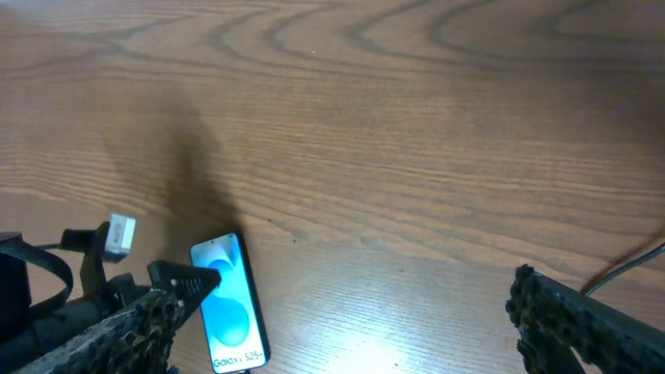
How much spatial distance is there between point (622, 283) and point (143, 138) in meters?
0.58

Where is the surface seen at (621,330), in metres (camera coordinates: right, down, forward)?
(0.055, 0.027, 0.062)

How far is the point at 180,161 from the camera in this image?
456 mm

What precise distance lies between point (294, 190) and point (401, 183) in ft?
0.41

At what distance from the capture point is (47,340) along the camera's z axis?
0.27 m

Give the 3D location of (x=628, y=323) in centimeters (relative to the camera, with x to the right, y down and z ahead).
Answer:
(5.7, 2.7, 6.4)

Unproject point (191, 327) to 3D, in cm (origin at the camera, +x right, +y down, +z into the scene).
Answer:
(-17.3, 17.9, 42.1)

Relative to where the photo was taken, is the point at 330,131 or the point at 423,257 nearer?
the point at 423,257

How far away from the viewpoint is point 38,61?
1.884ft

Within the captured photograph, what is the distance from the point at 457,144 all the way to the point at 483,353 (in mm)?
206

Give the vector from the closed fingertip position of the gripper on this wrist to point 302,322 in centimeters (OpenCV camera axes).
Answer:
(-2.9, 11.9, 28.3)

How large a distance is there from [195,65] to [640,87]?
1.653 feet

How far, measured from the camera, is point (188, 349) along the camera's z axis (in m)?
0.42

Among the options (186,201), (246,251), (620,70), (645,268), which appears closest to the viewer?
(645,268)

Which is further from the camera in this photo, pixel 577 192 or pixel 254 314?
pixel 254 314

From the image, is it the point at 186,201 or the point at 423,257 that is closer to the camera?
the point at 423,257

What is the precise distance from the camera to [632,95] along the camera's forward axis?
1.010 ft

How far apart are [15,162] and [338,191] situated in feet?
1.87

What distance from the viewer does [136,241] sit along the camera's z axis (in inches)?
18.25

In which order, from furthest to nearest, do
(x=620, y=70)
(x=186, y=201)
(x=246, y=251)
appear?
(x=186, y=201) → (x=246, y=251) → (x=620, y=70)

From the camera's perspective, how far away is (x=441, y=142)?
0.35m

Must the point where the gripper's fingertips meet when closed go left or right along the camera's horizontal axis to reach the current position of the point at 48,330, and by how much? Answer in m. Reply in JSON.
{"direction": "left", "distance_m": 0.229}

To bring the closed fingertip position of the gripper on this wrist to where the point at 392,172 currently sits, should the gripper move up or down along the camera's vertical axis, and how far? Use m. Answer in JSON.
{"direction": "up", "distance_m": 0.048}

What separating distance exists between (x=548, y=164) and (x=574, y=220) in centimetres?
5.7

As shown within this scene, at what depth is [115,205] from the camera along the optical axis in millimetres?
483

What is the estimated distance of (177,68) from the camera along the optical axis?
0.48 meters

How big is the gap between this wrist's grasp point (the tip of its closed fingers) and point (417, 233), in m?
0.27
